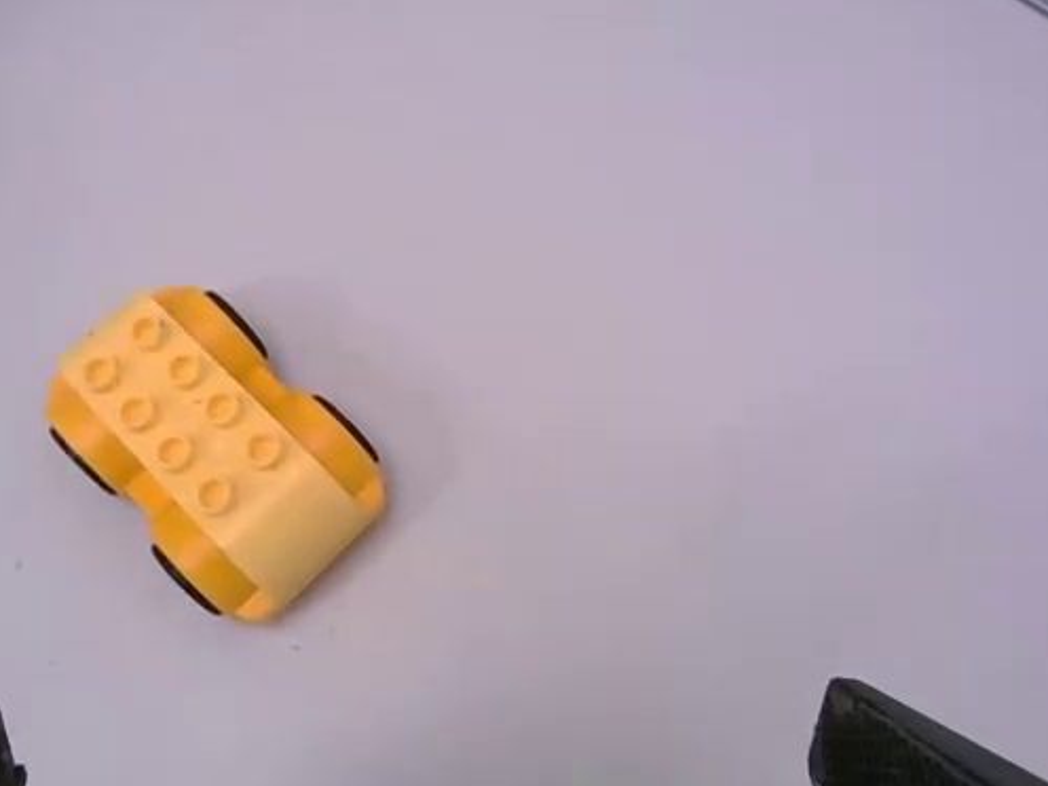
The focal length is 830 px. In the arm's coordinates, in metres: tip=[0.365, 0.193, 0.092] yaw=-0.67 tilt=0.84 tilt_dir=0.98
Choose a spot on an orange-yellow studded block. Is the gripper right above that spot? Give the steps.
Orange-yellow studded block: pixel (256, 482)
Where the gripper would land: (454, 750)
Offset right in the picture ~ -0.045 m
Offset up in the picture ~ 0.060 m
Picture right, in the arm's axes = (cos(yaw), sin(yaw)) = (cos(-0.67), sin(-0.67)) = (0.784, -0.621)
Picture up, in the arm's axes = (-sin(yaw), cos(yaw)) = (0.621, 0.784)
Move = offset right * picture right + offset up * picture up = -0.045 * (0.784, -0.621) + 0.060 * (0.621, 0.784) = (0.002, 0.075) m
New position = tip + move = (0.365, 0.193) + (0.002, 0.075) = (0.367, 0.268) m
Length of the move = sqrt(0.002**2 + 0.075**2) = 0.075 m
Lined up (within 0.02 m)? 0.075 >= 0.02, so no
